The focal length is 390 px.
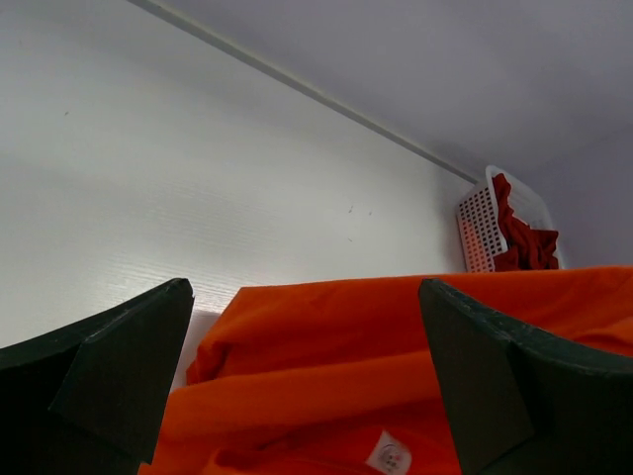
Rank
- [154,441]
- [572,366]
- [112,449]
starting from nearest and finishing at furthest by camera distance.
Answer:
[572,366], [112,449], [154,441]

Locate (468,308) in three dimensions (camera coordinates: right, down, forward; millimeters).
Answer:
(42, 18, 108)

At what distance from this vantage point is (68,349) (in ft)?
0.262

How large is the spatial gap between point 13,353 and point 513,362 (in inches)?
4.01

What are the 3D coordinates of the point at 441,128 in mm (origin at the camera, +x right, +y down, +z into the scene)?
(252, -236, 793)

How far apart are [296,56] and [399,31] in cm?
16.6

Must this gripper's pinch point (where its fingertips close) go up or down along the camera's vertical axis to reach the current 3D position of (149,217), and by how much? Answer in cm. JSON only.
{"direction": "up", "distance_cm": 4.4}

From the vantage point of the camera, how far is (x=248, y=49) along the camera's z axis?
608mm

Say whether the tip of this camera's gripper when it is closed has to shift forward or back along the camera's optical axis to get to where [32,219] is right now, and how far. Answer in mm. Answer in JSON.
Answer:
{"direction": "forward", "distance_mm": 198}

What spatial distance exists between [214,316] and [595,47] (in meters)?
0.711

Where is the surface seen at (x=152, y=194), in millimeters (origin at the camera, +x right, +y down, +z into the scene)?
(-184, -54, 425)

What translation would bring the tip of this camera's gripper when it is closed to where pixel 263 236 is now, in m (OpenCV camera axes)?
(-0.066, -0.025, 0.349)

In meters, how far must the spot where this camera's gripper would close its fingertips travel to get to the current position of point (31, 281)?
0.305

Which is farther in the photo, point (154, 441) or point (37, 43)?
point (37, 43)

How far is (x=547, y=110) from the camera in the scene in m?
0.747

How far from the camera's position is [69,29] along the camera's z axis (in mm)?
430

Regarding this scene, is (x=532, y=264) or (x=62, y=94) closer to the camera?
(x=62, y=94)

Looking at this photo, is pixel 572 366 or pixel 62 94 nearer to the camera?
pixel 572 366

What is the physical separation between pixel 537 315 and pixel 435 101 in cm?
60.1

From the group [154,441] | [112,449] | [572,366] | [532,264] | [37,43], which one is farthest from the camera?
[532,264]

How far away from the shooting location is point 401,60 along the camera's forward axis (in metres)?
0.637

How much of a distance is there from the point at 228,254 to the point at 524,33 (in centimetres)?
55.8

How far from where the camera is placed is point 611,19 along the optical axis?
0.573 meters

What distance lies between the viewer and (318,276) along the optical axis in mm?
534

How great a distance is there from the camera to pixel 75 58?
422mm

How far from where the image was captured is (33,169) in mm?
361

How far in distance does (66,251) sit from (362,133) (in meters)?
0.516
